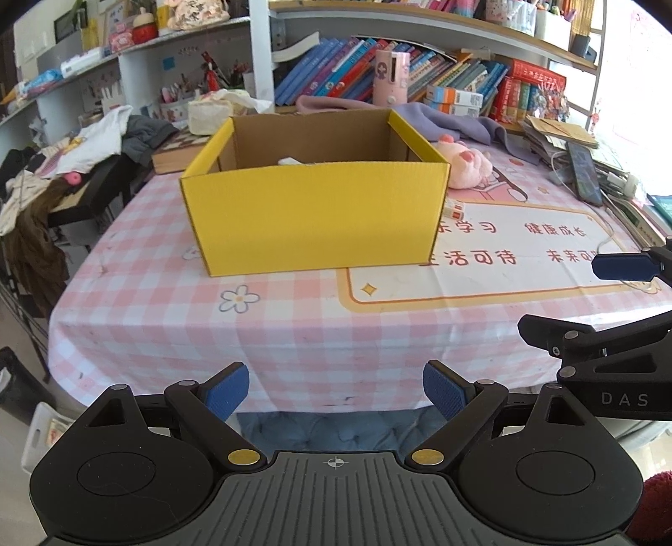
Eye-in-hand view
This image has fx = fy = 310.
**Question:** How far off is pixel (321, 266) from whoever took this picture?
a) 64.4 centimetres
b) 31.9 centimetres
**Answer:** b

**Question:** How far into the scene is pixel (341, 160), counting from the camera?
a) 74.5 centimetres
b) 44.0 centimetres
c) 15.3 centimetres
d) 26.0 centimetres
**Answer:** b

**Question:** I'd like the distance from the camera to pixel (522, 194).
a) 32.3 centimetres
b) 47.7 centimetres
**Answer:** b

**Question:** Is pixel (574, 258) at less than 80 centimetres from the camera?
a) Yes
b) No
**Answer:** a

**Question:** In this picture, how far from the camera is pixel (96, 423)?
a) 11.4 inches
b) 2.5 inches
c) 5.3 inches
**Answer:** b

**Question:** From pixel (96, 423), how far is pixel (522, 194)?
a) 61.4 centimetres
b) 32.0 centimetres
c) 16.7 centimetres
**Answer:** a

